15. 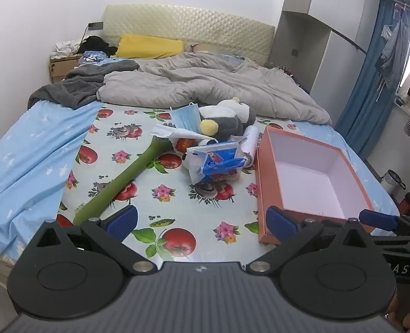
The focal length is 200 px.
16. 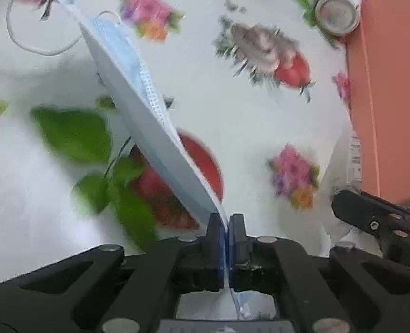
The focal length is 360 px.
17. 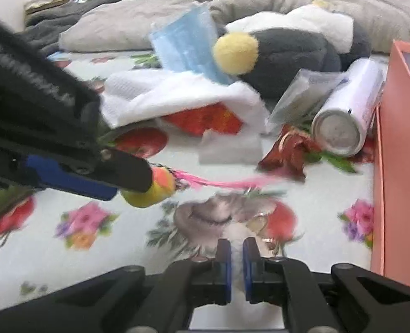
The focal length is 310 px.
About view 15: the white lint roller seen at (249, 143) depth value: 62.7 cm
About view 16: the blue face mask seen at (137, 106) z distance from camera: 13.8 cm
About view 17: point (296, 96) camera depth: 30.4 cm
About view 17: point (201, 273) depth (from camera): 10.5 cm
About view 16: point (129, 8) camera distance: 26.0 cm
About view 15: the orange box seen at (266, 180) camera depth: 48.1 cm
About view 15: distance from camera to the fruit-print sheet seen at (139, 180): 49.3 cm
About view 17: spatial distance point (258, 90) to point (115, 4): 65.8 cm
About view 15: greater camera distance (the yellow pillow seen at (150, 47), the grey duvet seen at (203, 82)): the yellow pillow
